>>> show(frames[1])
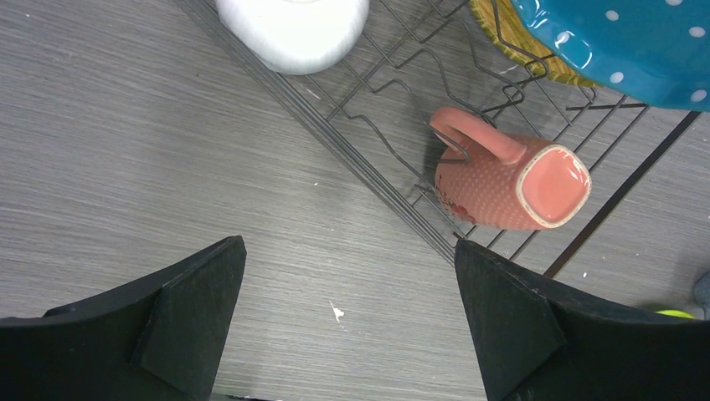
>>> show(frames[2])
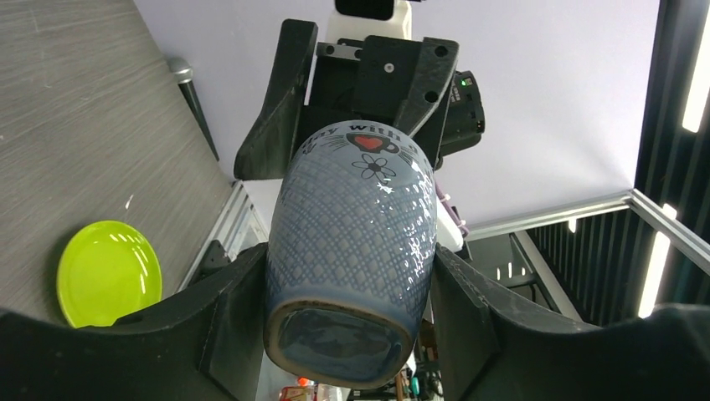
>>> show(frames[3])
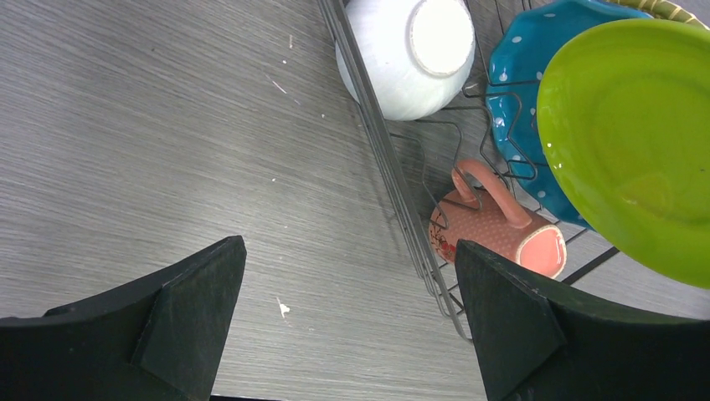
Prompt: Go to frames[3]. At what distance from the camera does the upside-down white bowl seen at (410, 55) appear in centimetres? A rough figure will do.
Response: 26 centimetres.

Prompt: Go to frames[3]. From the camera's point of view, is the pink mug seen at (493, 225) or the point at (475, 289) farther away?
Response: The pink mug seen at (493, 225).

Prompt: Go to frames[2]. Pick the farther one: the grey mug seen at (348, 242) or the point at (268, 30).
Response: The point at (268, 30).

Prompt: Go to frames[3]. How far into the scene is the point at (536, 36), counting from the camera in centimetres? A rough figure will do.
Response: 30 centimetres.

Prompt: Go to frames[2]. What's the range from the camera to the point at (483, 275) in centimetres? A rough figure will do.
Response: 10 centimetres.

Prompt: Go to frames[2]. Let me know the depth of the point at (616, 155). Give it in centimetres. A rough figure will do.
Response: 84 centimetres.

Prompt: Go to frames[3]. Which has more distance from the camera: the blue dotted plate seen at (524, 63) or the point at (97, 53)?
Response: The blue dotted plate seen at (524, 63).

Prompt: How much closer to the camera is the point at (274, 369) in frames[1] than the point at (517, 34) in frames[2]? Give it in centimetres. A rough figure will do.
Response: 35 centimetres.

